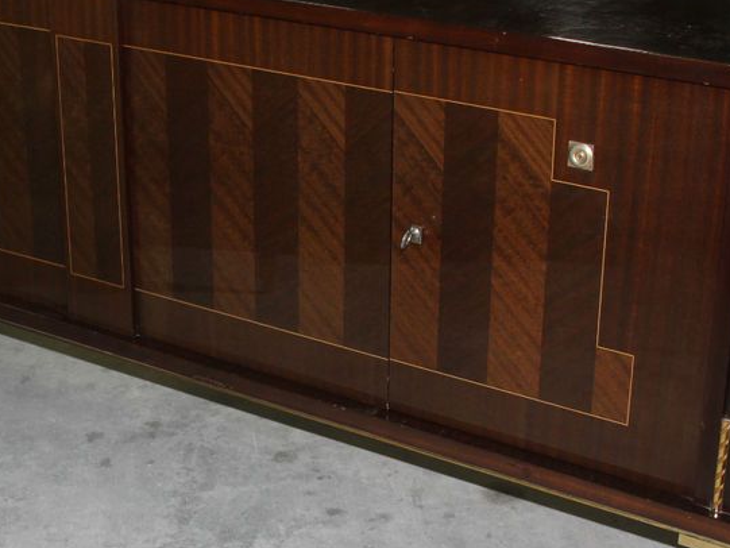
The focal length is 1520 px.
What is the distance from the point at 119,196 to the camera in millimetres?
2248

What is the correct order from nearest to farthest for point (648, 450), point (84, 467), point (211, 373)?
point (648, 450) < point (211, 373) < point (84, 467)

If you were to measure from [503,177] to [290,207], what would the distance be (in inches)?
13.7

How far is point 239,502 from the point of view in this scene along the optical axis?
259cm

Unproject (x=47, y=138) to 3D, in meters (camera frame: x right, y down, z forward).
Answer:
(-0.48, -0.21, 2.29)

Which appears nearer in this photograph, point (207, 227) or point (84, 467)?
point (207, 227)

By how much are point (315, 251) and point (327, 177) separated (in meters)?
0.11

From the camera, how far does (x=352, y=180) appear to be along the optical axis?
2.01 m

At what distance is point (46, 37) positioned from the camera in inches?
87.5

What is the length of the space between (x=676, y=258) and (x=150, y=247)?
84 centimetres

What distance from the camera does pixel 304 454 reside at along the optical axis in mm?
2747

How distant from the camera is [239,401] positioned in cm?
288

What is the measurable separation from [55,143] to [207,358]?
40 cm

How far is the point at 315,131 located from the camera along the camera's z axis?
201 centimetres

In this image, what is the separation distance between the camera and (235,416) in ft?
9.40

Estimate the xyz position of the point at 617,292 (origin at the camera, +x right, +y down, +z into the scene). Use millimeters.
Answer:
(301, 22, 1831)

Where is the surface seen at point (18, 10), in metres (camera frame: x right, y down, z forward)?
(-0.51, -0.39, 2.23)

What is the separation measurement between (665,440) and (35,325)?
3.49 ft

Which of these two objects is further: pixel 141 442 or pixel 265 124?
pixel 141 442

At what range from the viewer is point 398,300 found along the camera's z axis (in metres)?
2.03

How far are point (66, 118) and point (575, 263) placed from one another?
84 centimetres

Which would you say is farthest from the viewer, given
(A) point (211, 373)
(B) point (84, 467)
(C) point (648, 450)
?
(B) point (84, 467)
